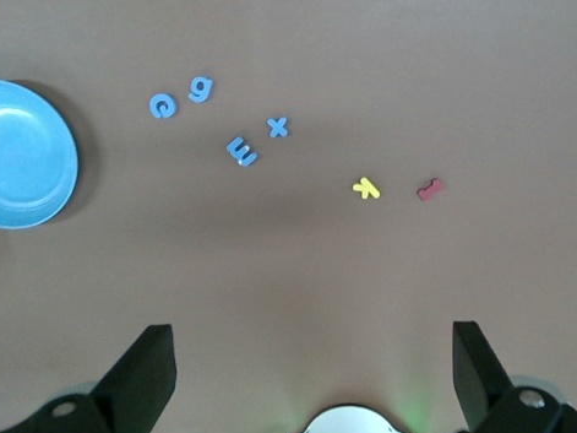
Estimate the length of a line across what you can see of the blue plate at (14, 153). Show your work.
Physical size ≈ 19.6 cm
Opposite edges: (14, 84), (14, 228)
Size in the image = 228 − 84 = 144 px
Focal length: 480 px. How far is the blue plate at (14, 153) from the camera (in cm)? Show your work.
Depth = focal length × physical size / size in the image = 480 × 19.6 / 144 = 65.3 cm
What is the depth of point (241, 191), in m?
0.643
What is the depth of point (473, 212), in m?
0.642
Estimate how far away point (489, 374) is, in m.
0.115
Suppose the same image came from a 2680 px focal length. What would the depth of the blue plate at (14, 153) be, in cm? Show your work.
Depth = focal length × physical size / size in the image = 2680 × 19.6 / 144 = 364.8 cm
